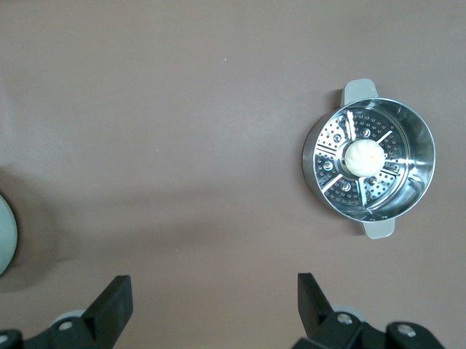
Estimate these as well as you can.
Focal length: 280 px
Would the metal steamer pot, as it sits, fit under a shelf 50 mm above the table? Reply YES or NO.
NO

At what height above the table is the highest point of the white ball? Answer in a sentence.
Measured up from the table, the highest point of the white ball is at 42 mm.

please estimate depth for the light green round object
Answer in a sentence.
The light green round object appears at a camera distance of 552 mm.

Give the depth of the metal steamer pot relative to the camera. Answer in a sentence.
Looking through the camera, the metal steamer pot is about 563 mm away.

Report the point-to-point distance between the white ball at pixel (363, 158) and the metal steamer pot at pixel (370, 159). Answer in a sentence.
The white ball at pixel (363, 158) and the metal steamer pot at pixel (370, 159) are 14 mm apart.

